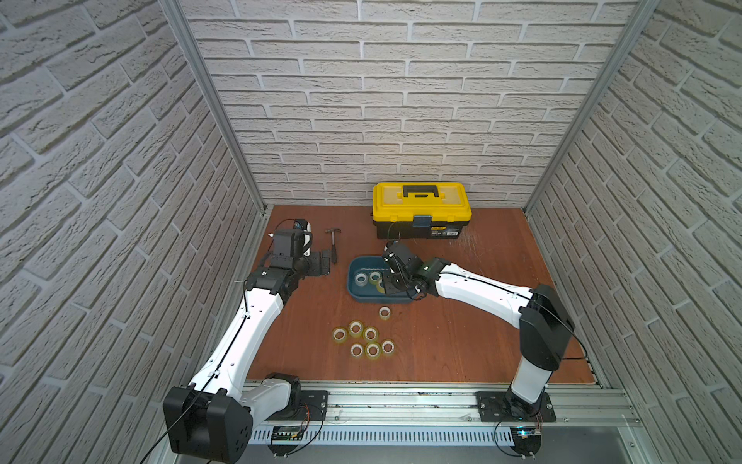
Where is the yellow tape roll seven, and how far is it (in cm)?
(356, 350), 84.8 cm
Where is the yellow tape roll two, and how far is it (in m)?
(339, 335), 0.875 m
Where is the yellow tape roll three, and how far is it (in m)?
(356, 328), 0.889 m
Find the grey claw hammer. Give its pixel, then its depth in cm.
(331, 231), 112.9 cm
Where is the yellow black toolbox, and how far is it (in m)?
(400, 210), 1.005 m
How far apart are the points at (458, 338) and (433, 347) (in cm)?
8.4
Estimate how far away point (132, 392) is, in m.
0.626
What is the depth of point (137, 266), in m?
0.628
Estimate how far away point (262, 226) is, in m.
1.183
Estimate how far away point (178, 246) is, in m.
0.756
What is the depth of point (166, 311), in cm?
71.9
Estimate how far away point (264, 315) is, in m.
0.489
